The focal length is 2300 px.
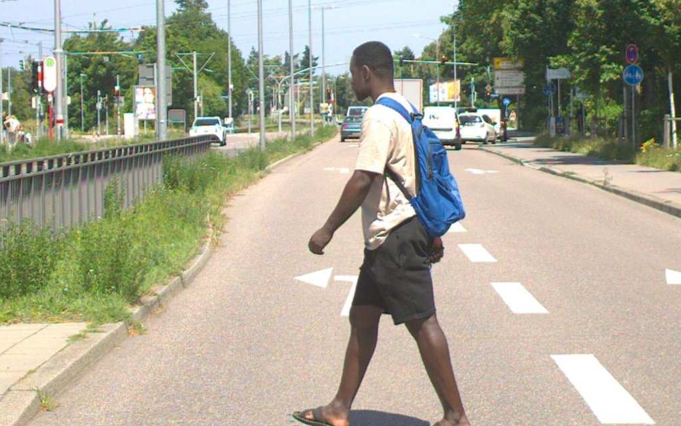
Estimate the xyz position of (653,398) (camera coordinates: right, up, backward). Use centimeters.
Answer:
(162, -95, -1190)

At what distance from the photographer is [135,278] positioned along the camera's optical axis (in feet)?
53.7

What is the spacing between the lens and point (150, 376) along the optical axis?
13.0 m

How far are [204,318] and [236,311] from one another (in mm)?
662

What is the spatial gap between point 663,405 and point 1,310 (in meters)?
5.52

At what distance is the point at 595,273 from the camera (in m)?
21.2

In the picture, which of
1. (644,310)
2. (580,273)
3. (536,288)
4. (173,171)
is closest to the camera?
(644,310)

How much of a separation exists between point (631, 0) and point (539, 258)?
47.6m

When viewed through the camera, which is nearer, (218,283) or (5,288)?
(5,288)

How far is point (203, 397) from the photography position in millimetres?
12051

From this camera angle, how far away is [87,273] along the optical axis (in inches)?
661

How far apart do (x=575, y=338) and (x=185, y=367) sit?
2975 millimetres

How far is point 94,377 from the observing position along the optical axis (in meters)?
12.7

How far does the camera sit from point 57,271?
16.1m

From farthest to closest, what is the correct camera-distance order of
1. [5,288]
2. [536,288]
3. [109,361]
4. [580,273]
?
[580,273] > [536,288] > [5,288] > [109,361]

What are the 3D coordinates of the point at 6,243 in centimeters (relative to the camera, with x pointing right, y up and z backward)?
(-232, -21, -1604)

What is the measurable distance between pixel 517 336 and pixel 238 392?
11.4 ft

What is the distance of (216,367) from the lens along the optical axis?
13407 mm

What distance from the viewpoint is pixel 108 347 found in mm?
13584

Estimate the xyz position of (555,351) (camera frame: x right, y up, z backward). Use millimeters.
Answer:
(1335, -856, -14271)

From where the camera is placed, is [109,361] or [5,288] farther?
[5,288]

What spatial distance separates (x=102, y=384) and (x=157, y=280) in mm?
3900
